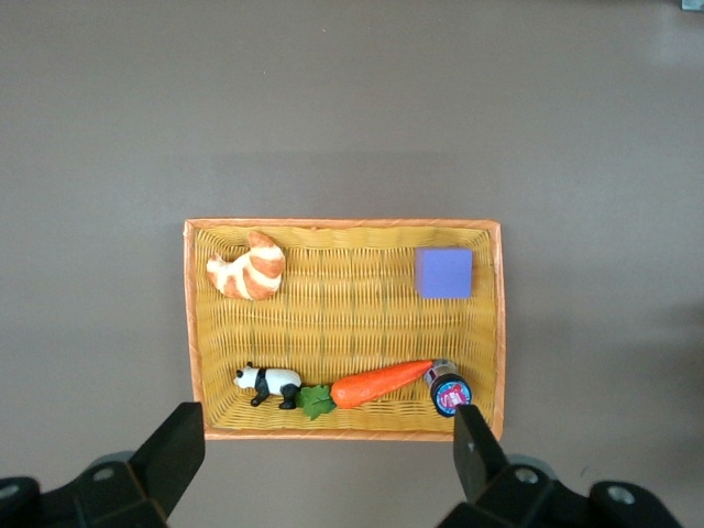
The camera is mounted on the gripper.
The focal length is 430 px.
(1) With 30cm more along my pointing direction, would I still be short of the basket seen at column 345, row 314? (Y/N)
Solution: Y
